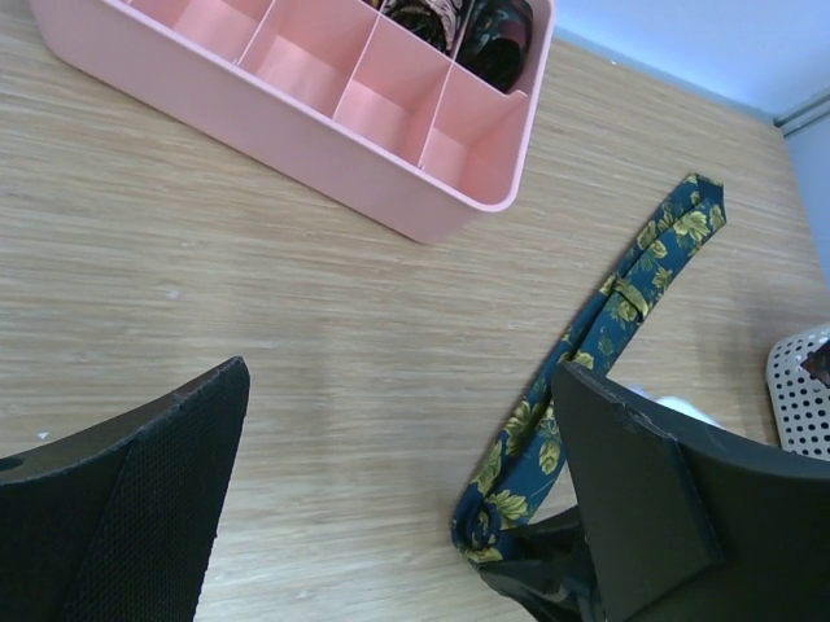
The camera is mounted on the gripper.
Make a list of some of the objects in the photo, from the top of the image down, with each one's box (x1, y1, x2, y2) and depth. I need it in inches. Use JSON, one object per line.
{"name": "pink plastic organizer box", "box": [31, 0, 554, 242], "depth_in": 15.0}
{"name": "rolled dark necktie", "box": [458, 0, 533, 92], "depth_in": 14.7}
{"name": "white perforated basket", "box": [766, 323, 830, 460], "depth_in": 19.5}

